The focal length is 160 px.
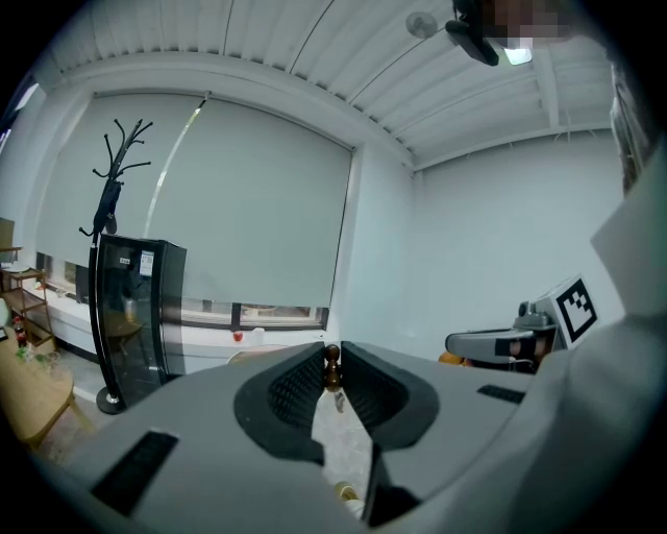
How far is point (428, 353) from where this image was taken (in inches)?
63.69

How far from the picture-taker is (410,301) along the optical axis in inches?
76.71

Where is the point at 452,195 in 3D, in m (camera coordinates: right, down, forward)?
(1.513, -0.914, 1.617)

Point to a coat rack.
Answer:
(114,187)

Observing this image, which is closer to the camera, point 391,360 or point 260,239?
point 391,360

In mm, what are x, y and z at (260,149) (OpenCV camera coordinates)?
(-673, -1079, 1164)

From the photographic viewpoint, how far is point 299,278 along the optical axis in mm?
1435

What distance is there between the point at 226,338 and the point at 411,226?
242.5 centimetres

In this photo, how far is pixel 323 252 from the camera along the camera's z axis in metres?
1.550

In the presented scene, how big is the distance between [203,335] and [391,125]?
116.52 inches

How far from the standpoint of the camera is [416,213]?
2021 millimetres

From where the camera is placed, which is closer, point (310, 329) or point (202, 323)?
point (202, 323)

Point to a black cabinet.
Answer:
(129,314)

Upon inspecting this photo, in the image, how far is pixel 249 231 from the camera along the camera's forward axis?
119.0 cm

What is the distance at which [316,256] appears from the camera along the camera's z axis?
1511 mm

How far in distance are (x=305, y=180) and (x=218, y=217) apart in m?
0.862

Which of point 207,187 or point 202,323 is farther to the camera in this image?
point 202,323

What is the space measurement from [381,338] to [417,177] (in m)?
2.334

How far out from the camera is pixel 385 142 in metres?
1.568
